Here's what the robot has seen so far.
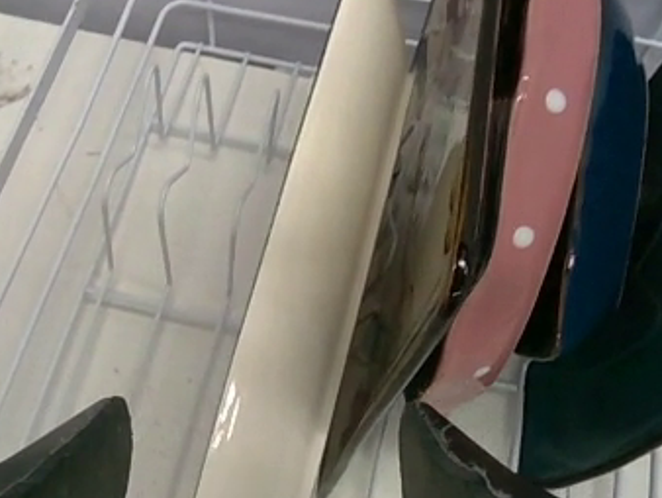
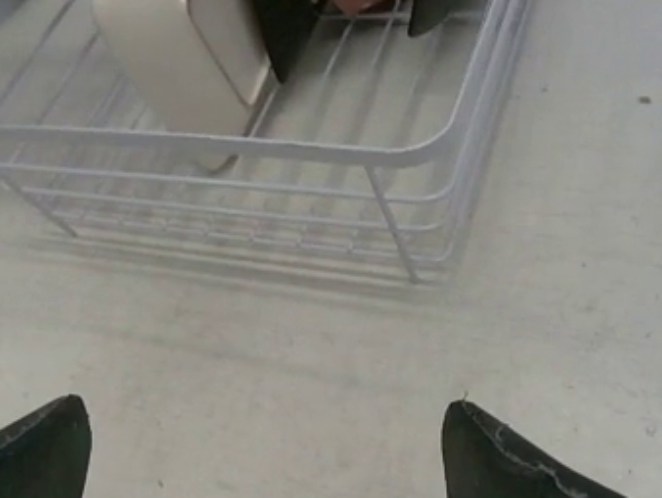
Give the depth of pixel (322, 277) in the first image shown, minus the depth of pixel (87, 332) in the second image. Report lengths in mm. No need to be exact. -219 mm
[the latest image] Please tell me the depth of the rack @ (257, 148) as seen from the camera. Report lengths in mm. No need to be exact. Around 339 mm
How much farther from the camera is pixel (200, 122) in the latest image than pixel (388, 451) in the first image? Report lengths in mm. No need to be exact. 84 mm
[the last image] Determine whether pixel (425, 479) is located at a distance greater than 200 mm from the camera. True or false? True
